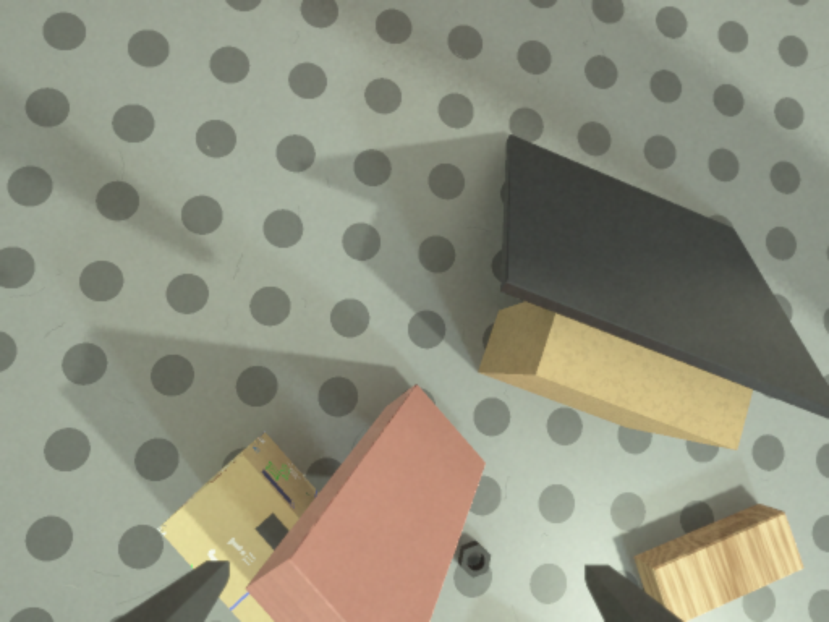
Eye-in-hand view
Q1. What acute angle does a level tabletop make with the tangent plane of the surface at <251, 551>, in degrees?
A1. About 0 deg

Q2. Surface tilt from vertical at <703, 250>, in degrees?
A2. About 46 deg

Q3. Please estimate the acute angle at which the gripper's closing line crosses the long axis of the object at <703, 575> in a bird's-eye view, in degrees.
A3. About 18 deg

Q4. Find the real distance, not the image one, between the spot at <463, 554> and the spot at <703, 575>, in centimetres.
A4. About 11.0 centimetres

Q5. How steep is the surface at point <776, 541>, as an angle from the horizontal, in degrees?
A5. About 0 deg

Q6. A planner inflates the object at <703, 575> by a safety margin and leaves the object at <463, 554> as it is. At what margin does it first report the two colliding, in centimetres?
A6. About 7.2 centimetres

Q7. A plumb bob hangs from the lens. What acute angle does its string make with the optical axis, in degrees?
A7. About 10 deg

